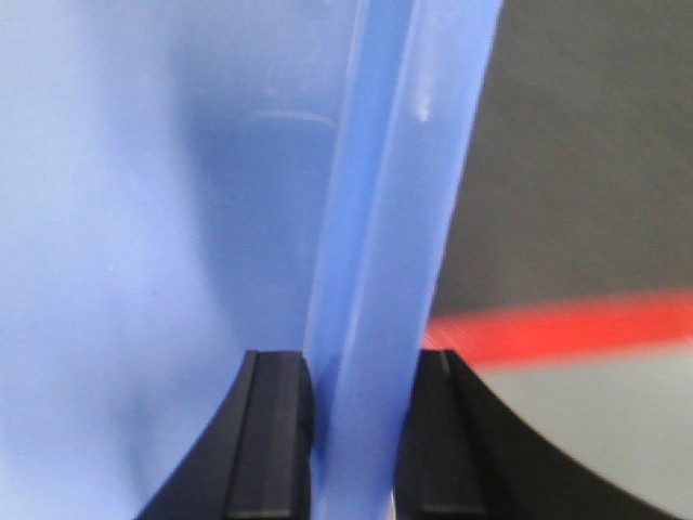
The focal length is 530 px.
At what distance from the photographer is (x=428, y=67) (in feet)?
0.305

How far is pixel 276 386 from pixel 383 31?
94 mm

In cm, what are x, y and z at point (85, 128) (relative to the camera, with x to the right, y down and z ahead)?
(-7.3, -3.2, 15.1)

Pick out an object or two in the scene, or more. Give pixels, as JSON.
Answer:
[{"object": "red band", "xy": [564, 325]}]

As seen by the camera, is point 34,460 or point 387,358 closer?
point 387,358

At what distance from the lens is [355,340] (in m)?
0.095

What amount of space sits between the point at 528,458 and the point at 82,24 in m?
0.151

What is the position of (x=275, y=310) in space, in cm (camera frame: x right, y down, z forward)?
(-2.2, 2.1, 16.7)

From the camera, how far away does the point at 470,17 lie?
9.3cm

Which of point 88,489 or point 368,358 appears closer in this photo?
point 368,358

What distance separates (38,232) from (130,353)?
0.145 ft

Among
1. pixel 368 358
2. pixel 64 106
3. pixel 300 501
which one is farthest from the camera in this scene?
pixel 64 106

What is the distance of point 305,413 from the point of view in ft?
0.309

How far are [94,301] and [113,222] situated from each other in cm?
2.5

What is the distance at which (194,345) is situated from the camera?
0.166m

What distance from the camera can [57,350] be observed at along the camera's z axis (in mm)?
161

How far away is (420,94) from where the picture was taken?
9.3 centimetres

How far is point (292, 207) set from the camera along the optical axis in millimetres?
161
